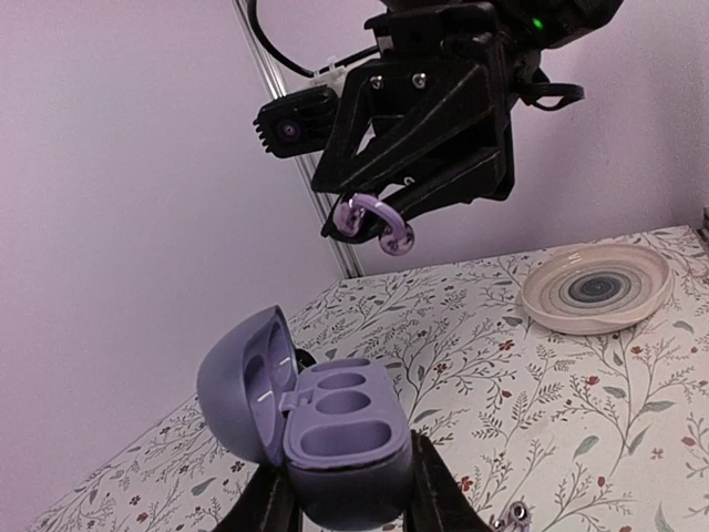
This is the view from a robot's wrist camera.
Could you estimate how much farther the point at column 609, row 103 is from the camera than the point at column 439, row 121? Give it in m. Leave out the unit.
0.325
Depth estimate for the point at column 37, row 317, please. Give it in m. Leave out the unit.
0.385
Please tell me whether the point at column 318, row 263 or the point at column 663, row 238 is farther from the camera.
point at column 318, row 263
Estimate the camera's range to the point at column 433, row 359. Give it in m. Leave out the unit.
0.412
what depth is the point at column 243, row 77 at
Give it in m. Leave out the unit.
0.711
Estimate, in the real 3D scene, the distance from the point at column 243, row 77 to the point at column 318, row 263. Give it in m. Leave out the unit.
0.436
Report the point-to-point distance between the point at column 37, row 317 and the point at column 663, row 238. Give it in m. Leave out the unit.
0.877
